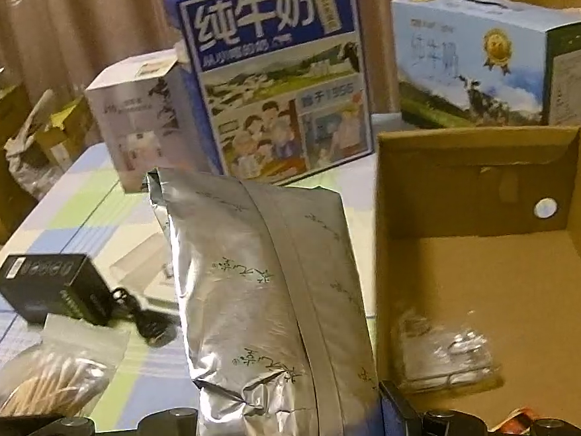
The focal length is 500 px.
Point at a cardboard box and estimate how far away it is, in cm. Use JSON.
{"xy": [475, 57], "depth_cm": 57.3}
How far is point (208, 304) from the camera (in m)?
0.123
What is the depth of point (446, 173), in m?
0.481
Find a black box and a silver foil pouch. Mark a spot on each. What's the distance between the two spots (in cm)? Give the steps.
Black box: at (41, 285), depth ≈ 46.5 cm
Silver foil pouch: at (276, 342), depth ≈ 11.8 cm
Offset across the image ≈ 27.4 cm
Depth offset = 46.5 - 11.8 = 34.7 cm
Distance = sqrt(offset across the image^2 + depth offset^2) = sqrt(27.4^2 + 34.7^2) = 44.2 cm
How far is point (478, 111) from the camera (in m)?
0.617
